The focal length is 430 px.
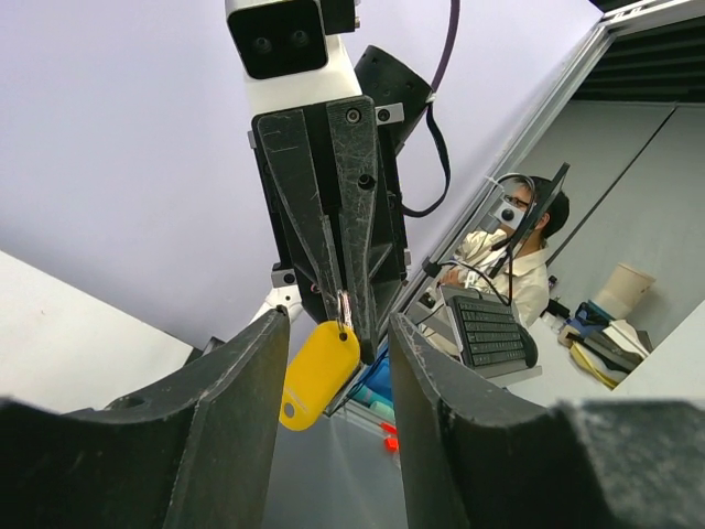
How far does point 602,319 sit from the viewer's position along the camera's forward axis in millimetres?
2701

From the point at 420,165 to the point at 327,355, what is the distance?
709 mm

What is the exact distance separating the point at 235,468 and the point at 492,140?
81.1cm

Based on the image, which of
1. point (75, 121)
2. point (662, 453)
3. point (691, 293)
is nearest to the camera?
point (662, 453)

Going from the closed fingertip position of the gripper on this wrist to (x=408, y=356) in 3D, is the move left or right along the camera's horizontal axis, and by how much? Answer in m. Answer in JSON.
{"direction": "right", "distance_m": 0.018}

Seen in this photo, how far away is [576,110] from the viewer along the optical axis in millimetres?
4453

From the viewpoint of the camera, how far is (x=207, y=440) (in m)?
0.069

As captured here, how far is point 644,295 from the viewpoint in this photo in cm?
271.3

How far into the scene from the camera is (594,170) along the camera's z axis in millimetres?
3736

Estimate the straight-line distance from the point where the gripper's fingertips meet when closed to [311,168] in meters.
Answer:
0.082

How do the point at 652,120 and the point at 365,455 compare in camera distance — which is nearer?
the point at 365,455

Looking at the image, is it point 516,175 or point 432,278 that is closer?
point 516,175

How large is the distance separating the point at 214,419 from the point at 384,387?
1157 mm

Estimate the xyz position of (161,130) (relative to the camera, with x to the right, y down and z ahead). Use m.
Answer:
(-0.339, -0.249, 0.773)

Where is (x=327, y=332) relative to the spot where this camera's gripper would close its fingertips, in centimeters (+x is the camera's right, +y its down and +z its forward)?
(-0.3, 0.6, 1.1)

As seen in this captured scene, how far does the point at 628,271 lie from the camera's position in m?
2.690

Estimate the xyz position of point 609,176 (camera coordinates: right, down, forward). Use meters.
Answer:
(2.138, -0.762, 3.533)

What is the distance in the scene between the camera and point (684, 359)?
2.070 metres

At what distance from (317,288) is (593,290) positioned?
3.364m

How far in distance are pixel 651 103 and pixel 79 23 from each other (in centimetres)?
424.6

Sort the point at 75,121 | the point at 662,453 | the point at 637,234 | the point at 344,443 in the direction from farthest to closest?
the point at 637,234
the point at 344,443
the point at 75,121
the point at 662,453

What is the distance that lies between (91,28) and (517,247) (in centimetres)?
78.1

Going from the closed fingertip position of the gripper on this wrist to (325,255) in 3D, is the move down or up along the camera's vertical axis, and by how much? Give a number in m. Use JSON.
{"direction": "up", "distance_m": 0.023}

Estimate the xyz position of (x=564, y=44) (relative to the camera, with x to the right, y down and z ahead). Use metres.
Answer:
(0.368, -0.386, 0.735)

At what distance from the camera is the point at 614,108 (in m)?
3.960

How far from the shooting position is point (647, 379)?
2.180 metres

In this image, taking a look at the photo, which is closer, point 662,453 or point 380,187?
point 662,453
